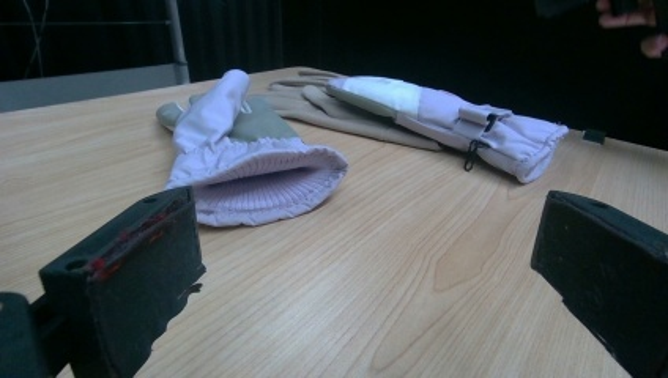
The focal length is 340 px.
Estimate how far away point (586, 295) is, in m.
0.072
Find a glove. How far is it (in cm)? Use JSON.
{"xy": [514, 140], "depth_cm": 28.6}
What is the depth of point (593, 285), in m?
0.070
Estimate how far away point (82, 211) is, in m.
0.224
